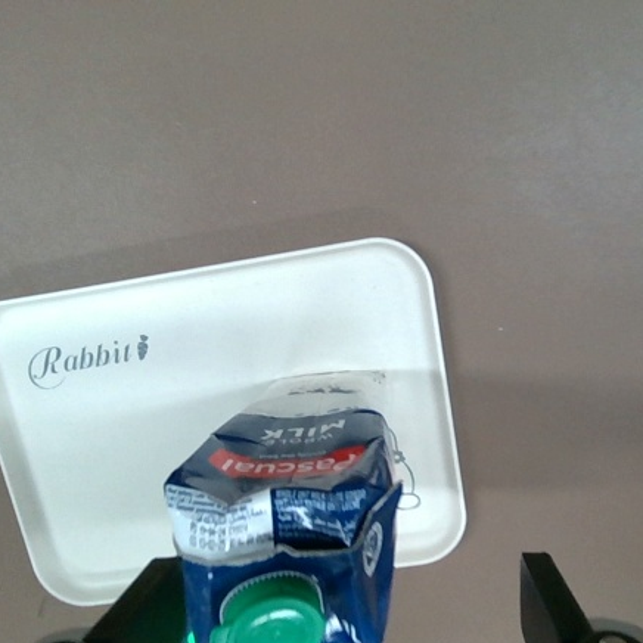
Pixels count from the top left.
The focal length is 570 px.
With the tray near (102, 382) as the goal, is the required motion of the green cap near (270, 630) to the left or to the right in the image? left
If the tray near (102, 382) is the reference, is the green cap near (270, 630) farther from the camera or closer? closer
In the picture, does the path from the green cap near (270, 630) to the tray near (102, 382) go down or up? up
